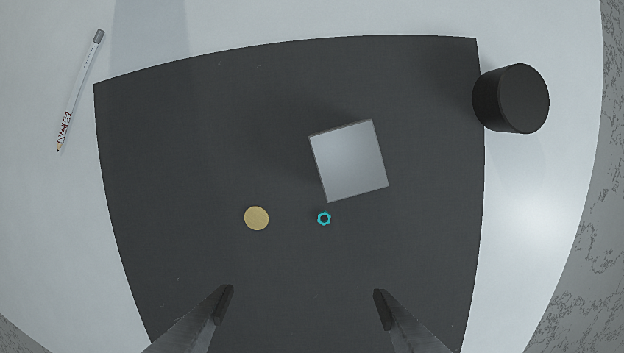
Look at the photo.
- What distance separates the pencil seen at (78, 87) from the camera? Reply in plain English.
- The pencil seen at (78, 87) has a depth from the camera of 215 mm.
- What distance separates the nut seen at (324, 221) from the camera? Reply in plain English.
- The nut seen at (324, 221) has a depth from the camera of 226 mm.
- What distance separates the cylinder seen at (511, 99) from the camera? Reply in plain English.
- The cylinder seen at (511, 99) has a depth from the camera of 164 mm.
